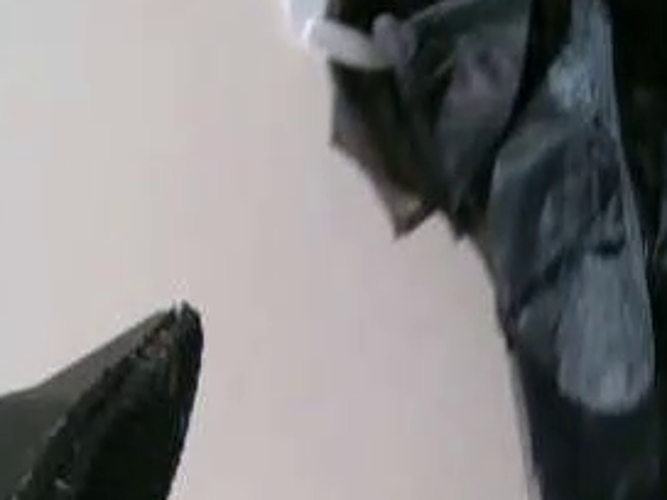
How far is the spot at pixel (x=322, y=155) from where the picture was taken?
27 centimeters

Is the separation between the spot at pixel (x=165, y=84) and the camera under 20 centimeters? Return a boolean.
false

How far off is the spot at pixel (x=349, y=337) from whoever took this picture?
30 centimeters

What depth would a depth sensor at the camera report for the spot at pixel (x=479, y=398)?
28 centimeters

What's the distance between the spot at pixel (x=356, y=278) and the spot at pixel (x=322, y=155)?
4 centimeters

